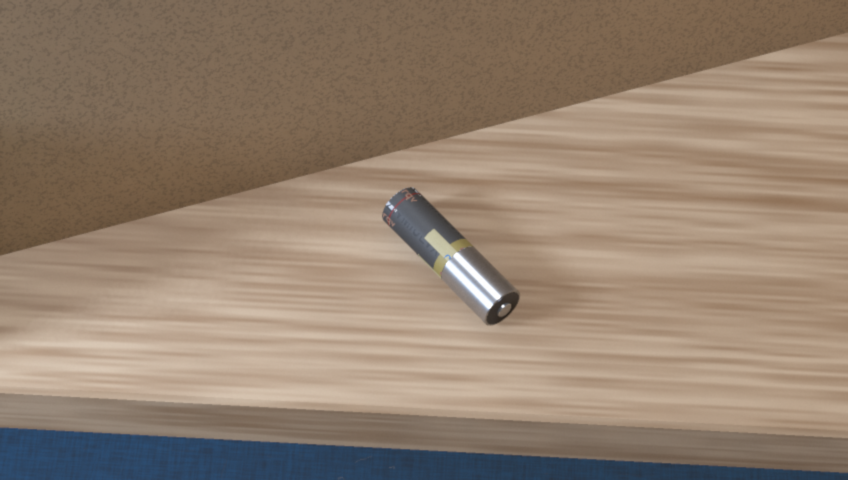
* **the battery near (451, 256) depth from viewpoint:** 0.857 metres
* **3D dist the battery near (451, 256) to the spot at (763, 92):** 0.167 metres
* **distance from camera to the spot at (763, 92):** 0.929 metres
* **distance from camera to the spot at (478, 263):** 0.854 metres
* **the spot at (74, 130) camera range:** 0.831 metres
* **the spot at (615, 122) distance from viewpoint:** 0.919 metres
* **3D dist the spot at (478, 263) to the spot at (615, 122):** 0.106 metres
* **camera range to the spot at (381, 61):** 0.860 metres
